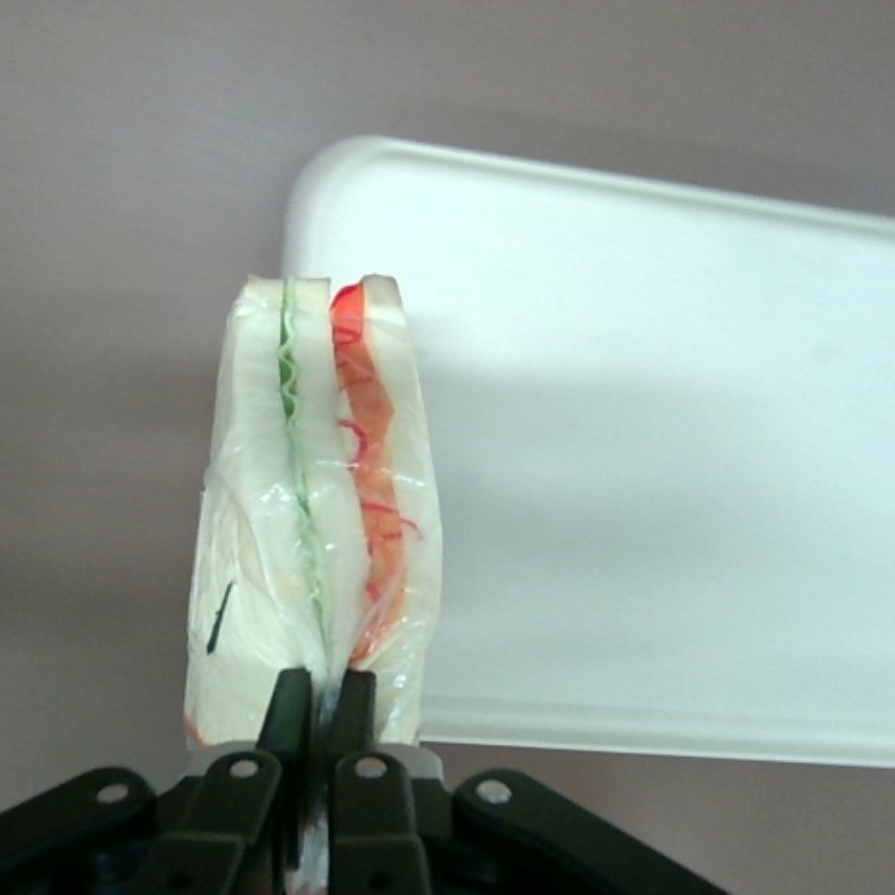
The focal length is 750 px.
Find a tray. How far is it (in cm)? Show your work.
Position in the image: (688, 442)
Endpoints: (622, 752), (655, 183)
Apparent size = √((655 - 622)² + (752 - 183)²) = 570 px
Physical size ≈ 27.6 cm
Distance from the camera = focal length · physical size / apparent size = 750 · 27.6 / 570 = 36.3 cm
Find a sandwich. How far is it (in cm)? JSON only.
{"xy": [314, 521], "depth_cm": 18.1}
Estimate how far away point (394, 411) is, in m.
0.200
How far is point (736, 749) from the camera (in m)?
0.392
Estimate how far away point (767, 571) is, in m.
0.363
